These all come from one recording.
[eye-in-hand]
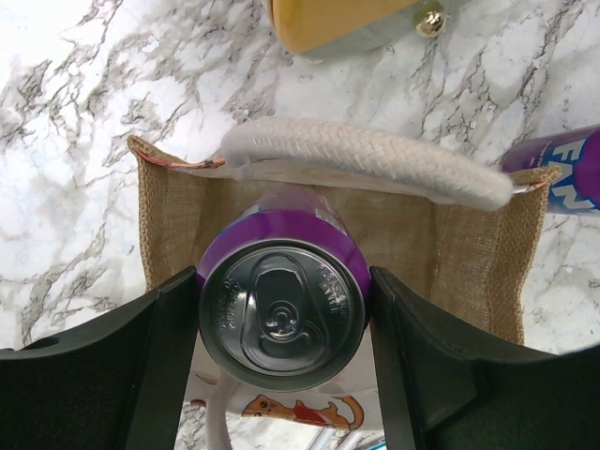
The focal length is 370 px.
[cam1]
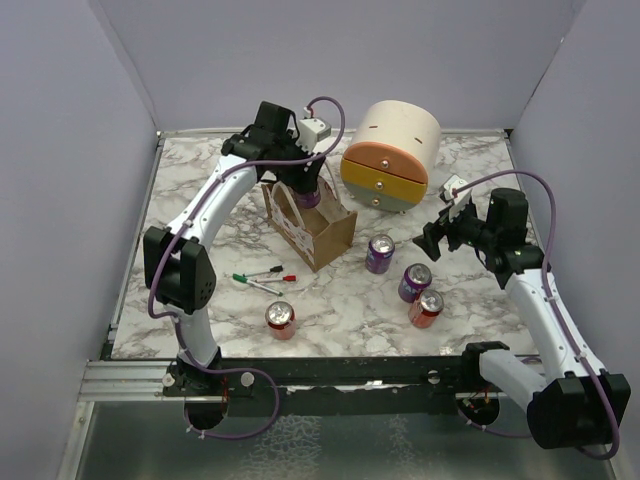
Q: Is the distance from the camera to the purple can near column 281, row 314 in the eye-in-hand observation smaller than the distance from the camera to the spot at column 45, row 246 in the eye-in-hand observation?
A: yes
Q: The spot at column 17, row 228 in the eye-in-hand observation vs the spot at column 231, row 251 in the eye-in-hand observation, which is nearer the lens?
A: Closer: the spot at column 231, row 251 in the eye-in-hand observation
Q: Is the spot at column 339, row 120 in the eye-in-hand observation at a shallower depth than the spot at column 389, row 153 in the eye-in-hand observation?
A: no
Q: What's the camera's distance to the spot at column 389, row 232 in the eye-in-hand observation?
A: It's 336 millimeters away.
